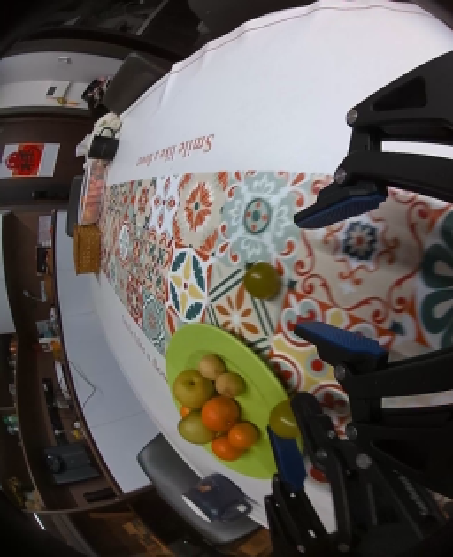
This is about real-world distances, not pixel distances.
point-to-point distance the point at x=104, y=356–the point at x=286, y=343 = 146.7 cm
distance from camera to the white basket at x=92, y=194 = 57.9 cm
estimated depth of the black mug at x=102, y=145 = 49.9 cm
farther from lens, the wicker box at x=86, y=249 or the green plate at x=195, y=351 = the wicker box
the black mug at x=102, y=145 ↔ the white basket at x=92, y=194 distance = 17.6 cm
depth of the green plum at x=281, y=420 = 11.2 cm
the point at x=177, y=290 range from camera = 27.9 cm
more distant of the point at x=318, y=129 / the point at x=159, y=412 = the point at x=159, y=412
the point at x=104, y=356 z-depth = 116.7 cm
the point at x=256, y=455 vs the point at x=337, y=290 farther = the point at x=256, y=455
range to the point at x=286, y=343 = 17.1 cm
